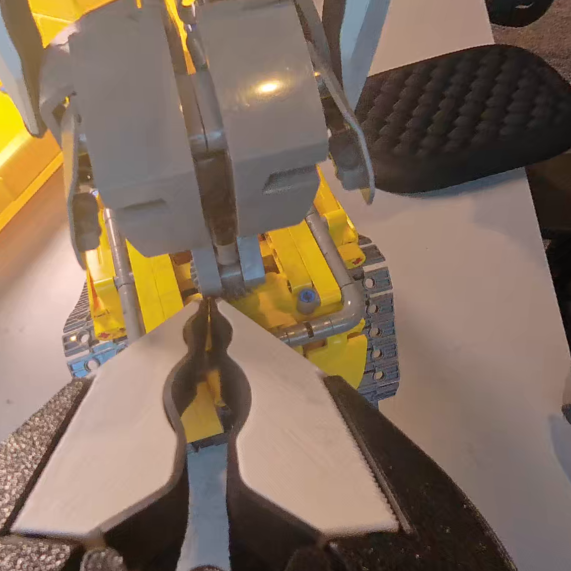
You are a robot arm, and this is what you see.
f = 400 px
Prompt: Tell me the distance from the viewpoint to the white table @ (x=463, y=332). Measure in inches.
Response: 10.9 inches

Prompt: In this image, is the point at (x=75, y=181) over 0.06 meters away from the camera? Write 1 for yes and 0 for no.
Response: 1

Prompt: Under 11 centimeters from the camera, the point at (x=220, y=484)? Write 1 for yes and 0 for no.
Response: 0

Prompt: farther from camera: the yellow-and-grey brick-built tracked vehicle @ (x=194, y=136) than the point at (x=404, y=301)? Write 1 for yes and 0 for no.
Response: 0

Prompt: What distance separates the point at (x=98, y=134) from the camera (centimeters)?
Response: 9.6 centimeters

